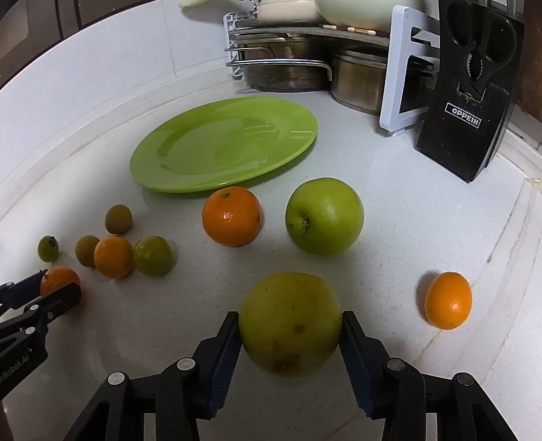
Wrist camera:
The point at <488, 249> has a depth from the camera of 0.15 m.
The point at <172, 267> appears at a camera distance of 0.17 m.
Relative to the camera, the point at <365, 342> sits at a depth of 0.08 m.
Of the point at <180, 52> and the point at <271, 288>, the camera is closer to the point at <271, 288>.
The camera's distance to the point at <401, 336> comes out to 0.12 m.
Looking through the camera, the point at <451, 285> is about 0.11 m away.
